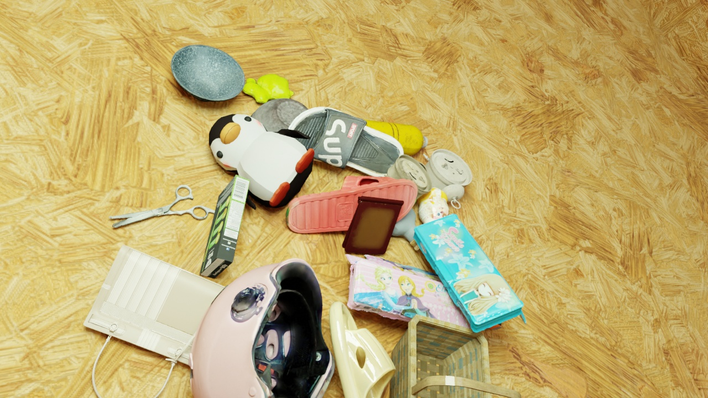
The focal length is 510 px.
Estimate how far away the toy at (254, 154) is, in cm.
90.6
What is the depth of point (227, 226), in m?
0.799
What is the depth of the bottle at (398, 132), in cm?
110.3
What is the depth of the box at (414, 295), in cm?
89.7
